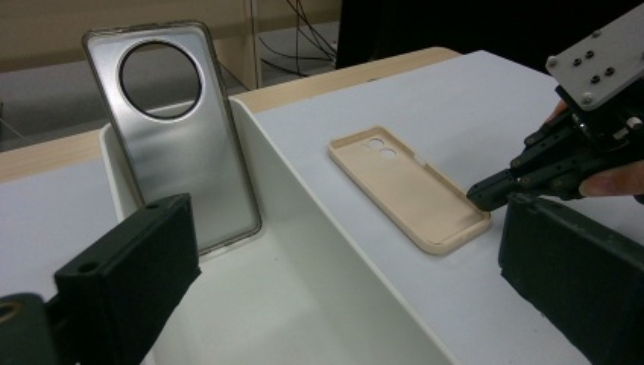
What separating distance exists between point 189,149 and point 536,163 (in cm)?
26.8

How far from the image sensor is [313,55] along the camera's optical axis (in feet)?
7.322

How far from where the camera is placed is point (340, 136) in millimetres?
391

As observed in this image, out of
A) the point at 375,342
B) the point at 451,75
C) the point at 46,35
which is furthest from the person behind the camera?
the point at 46,35

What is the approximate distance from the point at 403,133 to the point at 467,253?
17.8cm

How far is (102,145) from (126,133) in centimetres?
1.9

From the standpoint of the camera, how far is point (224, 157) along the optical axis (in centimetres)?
25.4

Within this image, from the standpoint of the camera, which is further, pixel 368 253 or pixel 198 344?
pixel 368 253

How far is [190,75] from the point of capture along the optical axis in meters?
2.009

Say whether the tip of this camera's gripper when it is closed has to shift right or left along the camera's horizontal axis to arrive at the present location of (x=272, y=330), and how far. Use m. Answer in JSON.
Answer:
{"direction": "left", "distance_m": 0.042}

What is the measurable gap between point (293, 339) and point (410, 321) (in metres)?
0.105

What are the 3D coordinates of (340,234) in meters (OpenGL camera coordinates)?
(0.009, -0.026, -0.163)

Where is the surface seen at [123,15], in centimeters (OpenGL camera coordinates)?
(-79.8, 67.2, -131.7)

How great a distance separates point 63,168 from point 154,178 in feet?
0.561

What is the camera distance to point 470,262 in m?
0.265

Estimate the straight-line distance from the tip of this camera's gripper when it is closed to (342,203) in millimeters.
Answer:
195

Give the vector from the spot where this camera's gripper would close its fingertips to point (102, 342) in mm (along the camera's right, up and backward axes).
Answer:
(-49, -22, 54)

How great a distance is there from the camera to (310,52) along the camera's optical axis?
2.245 meters

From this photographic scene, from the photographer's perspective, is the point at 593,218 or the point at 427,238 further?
the point at 593,218

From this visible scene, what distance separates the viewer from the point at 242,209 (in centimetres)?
26.7

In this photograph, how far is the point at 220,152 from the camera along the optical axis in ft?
0.829

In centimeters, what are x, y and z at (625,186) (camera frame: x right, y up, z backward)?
(19.4, -0.2, -20.9)

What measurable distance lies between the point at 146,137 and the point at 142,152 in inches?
0.43

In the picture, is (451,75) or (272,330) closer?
(272,330)

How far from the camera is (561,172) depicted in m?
0.236

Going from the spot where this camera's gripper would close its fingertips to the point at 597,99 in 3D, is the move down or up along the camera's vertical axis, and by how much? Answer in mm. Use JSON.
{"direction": "up", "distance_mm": 58}

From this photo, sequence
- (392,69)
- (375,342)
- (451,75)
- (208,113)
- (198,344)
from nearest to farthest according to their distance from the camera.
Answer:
(375,342), (198,344), (208,113), (451,75), (392,69)
